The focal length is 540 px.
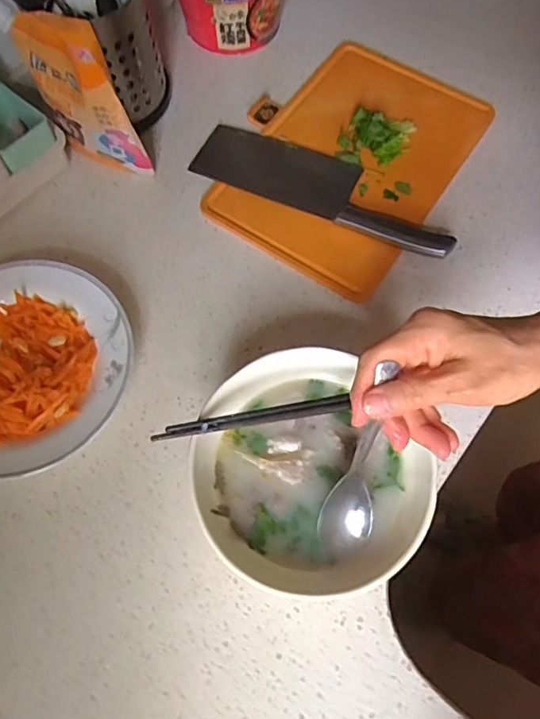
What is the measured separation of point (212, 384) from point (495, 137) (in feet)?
1.34

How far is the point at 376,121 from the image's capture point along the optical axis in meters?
0.57

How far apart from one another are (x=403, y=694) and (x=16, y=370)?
0.40 m

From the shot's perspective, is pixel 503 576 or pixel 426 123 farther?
pixel 503 576

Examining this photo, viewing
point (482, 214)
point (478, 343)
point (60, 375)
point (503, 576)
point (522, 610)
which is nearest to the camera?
point (478, 343)

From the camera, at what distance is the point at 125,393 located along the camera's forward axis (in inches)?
19.02

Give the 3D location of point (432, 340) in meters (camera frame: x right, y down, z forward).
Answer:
(0.092, -0.011, 0.305)

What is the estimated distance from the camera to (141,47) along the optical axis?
527 mm

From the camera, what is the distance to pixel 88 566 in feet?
1.42

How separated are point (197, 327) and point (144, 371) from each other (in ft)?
0.21

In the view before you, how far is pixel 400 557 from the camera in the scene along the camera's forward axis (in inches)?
14.47

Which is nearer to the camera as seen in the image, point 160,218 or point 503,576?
point 160,218

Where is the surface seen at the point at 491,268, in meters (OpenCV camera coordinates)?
(0.217, -0.089, 0.524)

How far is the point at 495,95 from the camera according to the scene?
1.967 feet

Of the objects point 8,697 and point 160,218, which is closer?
point 8,697

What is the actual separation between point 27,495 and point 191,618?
0.17m

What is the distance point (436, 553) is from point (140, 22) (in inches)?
41.83

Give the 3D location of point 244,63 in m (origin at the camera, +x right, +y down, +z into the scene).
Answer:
(-0.030, -0.349, 0.624)

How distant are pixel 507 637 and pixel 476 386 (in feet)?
1.72

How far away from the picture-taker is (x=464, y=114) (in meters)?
0.59

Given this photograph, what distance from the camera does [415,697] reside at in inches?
15.52

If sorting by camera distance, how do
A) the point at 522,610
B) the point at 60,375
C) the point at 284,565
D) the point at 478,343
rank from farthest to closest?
the point at 522,610
the point at 60,375
the point at 284,565
the point at 478,343

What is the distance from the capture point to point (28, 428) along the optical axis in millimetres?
452
